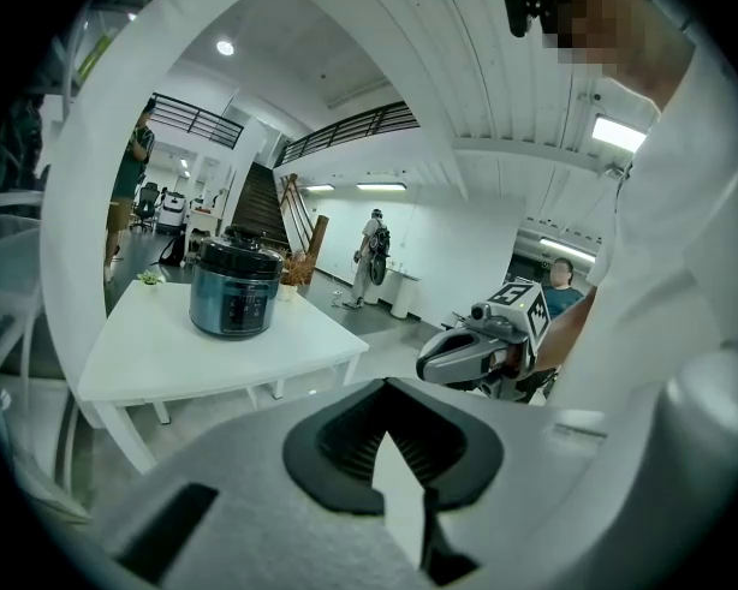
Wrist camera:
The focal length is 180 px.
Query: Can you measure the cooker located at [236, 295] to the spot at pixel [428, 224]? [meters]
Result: around 3.45 m
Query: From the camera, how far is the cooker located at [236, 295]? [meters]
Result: around 0.38 m
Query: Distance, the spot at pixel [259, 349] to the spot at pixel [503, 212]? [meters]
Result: around 3.53 m
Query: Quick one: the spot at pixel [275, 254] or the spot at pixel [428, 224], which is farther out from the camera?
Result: the spot at pixel [428, 224]
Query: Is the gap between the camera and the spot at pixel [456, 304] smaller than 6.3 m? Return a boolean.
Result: true
